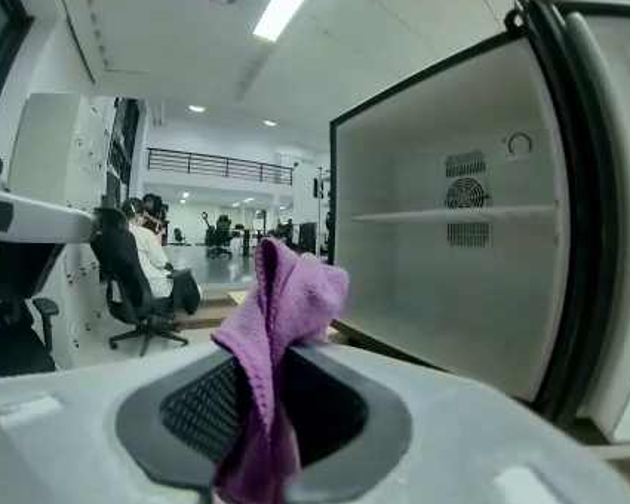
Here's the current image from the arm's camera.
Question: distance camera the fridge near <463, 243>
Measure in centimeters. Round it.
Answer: 45 centimetres

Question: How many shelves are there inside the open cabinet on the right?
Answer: There is one shelf inside it.

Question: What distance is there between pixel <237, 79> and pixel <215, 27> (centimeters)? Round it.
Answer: 77 centimetres

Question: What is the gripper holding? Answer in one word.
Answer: cloth

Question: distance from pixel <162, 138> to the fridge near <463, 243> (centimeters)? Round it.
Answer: 497 centimetres

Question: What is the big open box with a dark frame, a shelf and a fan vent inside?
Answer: an open fridge

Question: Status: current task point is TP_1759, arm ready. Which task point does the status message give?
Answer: TP_1759

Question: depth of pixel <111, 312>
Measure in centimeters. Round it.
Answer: 110 centimetres

